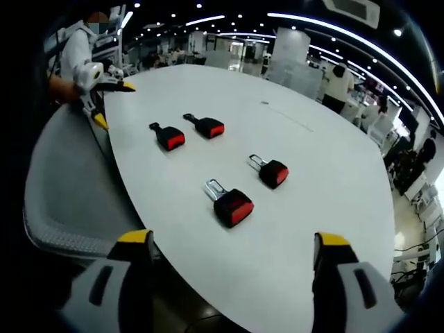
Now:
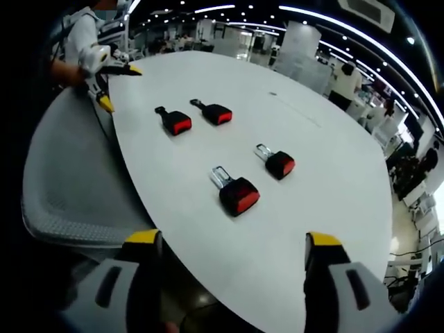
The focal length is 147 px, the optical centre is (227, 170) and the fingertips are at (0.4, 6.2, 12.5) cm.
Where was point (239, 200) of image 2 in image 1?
[233, 211]
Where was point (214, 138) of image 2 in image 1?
[207, 151]
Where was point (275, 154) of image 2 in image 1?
[268, 163]
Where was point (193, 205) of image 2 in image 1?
[188, 218]
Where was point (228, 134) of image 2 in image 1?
[221, 146]
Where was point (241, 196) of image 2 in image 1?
[235, 207]
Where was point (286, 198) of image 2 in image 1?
[282, 205]
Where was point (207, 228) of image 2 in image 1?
[203, 240]
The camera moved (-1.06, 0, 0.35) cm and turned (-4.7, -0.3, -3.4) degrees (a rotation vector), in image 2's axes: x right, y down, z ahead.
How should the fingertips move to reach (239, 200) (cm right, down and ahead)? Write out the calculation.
In image 1: (233, 211)
Lens distortion: small
With the camera's turn undone = (233, 211) rotated by (4.7, 0.3, 3.4) degrees = (232, 199)
Parallax in x = 232 − 239 = -7 px, too small to triangulate
Depth ≈ 20.4 cm
Right of the camera = (x − centre x) × depth ÷ focal length = (239 − 227) × 20.4 ÷ 147 = 1.7 cm
Down from the camera = (y − centre y) × depth ÷ focal length = (200 − 170) × 20.4 ÷ 147 = 4.2 cm
From the fingertips = (right, down, depth) − fingertips = (1.7, 4.2, 20.4) − (0.4, 6.2, 12.5) = (1.3, -2.0, 7.9) cm
Would closing now pinch that exact spot? no
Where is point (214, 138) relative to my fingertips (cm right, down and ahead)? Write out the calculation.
In image 1: (207, 151)
Lens distortion: small
With the camera's turn undone = (207, 151) rotated by (4.7, 0.3, 3.4) degrees = (209, 137)
Parallax in x = 209 − 214 = -5 px, too small to triangulate
Depth ≈ 31.8 cm
Right of the camera = (x − centre x) × depth ÷ focal length = (214 − 227) × 31.8 ÷ 147 = -2.8 cm
Down from the camera = (y − centre y) × depth ÷ focal length = (138 − 170) × 31.8 ÷ 147 = -6.9 cm
From the fingertips = (right, down, depth) − fingertips = (-2.8, -6.9, 31.8) − (0.4, 6.2, 12.5) = (-3.2, -13.1, 19.3) cm
Would closing now pinch that exact spot? no
